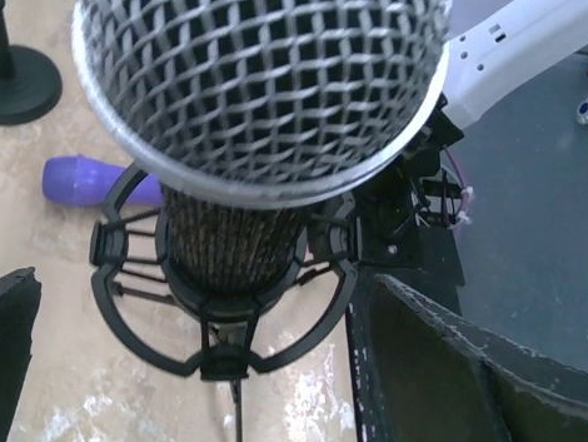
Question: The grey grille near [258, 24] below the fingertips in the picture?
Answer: No.

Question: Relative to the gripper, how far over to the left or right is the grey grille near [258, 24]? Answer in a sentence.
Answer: Taken left-right from the claw, the grey grille near [258, 24] is located 11 mm to the right.

